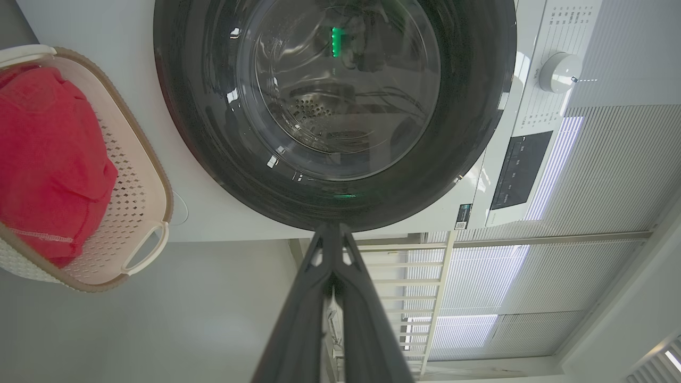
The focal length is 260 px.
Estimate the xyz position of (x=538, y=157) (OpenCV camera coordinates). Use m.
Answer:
(0.355, -0.086, 0.457)

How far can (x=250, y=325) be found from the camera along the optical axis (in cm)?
115.3

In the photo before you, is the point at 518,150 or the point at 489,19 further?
the point at 518,150

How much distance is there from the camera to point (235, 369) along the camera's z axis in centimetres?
101.7

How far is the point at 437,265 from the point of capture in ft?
5.926

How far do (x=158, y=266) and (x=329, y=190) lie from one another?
47.0 centimetres

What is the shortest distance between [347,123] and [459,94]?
0.184 metres

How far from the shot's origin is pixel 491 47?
1.038ft

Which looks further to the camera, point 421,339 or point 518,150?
point 421,339

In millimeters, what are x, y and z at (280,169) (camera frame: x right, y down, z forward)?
(-113, -64, 476)

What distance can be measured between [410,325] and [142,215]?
89.52 inches

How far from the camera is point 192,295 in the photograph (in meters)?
0.746

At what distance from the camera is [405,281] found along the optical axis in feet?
6.305

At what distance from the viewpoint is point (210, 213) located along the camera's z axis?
518 mm

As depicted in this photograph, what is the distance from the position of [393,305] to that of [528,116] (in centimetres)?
195.6

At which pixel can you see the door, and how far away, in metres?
(202, 138), 0.396 metres

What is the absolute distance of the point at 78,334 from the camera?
420mm

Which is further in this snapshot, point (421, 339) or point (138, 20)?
point (421, 339)
